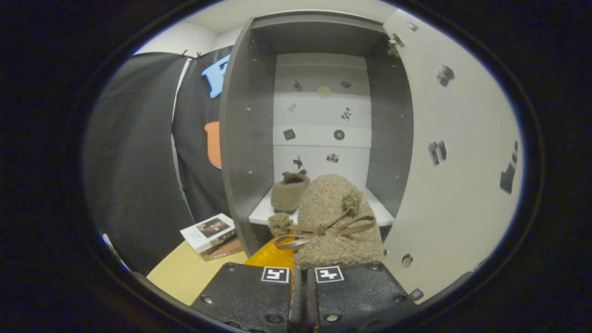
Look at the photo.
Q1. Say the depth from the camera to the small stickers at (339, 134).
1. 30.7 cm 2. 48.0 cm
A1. 2

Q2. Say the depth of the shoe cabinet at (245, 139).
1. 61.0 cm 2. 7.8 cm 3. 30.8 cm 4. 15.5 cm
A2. 3

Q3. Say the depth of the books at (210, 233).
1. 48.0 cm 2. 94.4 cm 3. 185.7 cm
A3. 1

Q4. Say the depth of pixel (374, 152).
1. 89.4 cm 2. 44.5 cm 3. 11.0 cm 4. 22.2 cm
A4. 2

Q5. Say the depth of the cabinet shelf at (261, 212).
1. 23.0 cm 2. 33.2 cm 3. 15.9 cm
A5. 2

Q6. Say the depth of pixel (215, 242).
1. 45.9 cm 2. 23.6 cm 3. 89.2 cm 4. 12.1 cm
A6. 1

